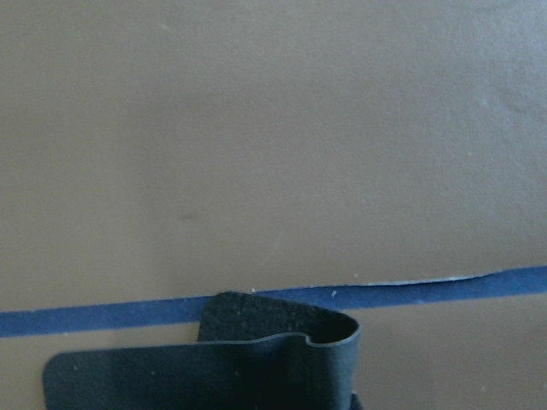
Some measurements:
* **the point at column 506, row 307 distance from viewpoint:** 0.154 m.
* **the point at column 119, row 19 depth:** 0.156 m.
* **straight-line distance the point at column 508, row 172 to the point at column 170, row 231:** 0.134 m.
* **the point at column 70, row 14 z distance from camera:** 0.156 m.
